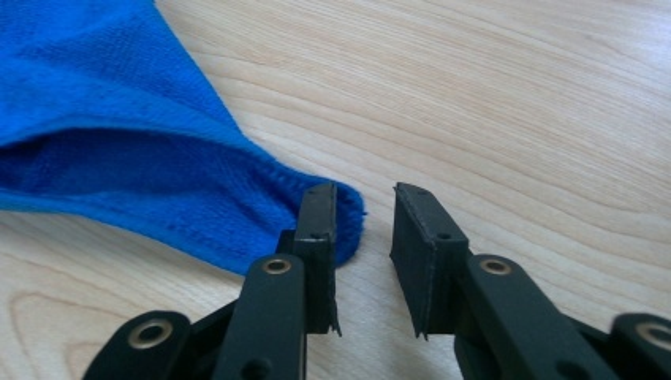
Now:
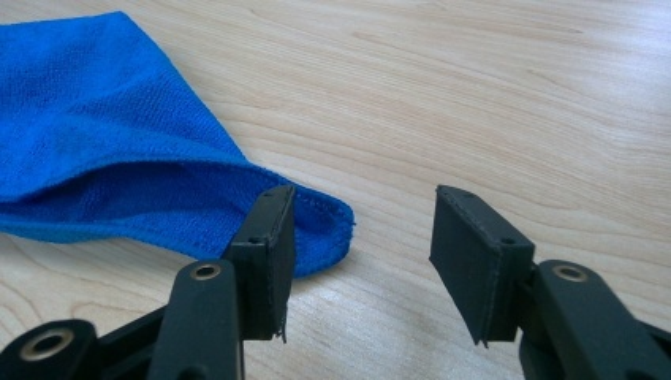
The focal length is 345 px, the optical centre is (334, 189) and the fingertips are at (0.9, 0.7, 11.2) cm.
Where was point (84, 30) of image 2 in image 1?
out of view
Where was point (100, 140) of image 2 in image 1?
[52, 97]
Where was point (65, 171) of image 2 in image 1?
[12, 132]
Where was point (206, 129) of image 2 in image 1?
[189, 85]
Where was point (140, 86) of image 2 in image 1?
[108, 27]
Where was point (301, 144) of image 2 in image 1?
[306, 110]
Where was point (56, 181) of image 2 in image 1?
[0, 139]
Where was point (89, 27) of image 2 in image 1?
out of view
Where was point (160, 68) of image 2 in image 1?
[135, 7]
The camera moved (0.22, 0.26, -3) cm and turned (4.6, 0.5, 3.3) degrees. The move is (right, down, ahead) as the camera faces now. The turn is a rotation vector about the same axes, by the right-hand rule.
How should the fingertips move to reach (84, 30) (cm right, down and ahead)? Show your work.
Match in image 1: out of view, so can't triangulate
Depth by eye ~ 20.1 cm
Right of the camera = (x - centre x) * depth / focal length = (84 - 334) * 20.1 / 345 = -14.6 cm
Down from the camera = (y - centre y) * depth / focal length = (30 - 189) * 20.1 / 345 = -9.3 cm
From the fingertips = (right, down, depth) - fingertips = (-14.6, -9.3, 20.1) - (0.9, 0.7, 11.2) = (-15.5, -10.0, 8.9) cm
Between the fingers? no
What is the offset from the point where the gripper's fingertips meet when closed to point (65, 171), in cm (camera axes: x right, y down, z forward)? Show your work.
Match in image 1: (12, 132)
Lens distortion: small
Corrected for the turn = (12, 132) rotated by (-4.6, -0.5, -3.3) degrees = (7, 178)
Disparity in x = 7 - 65 = -58 px
Pixels from centre = 7 - 334 = -327 px
Depth = (focal length * move right - pixels from centre * move ahead) / disparity = (345 * 0.22 - (-327) * (-3)) / (-58) = (75.9 - 981) / (-58) = -905.1 / (-58) = 15.6 cm
Right of the camera = (x - centre x) * depth / focal length = (65 - 334) * 15.6 / 345 = -12.2 cm
Down from the camera = (y - centre y) * depth / focal length = (171 - 189) * 15.6 / 345 = -0.8 cm
From the fingertips = (right, down, depth) - fingertips = (-12.2, -0.8, 15.6) - (0.9, 0.7, 11.2) = (-13.1, -1.5, 4.4) cm
Between the fingers? no
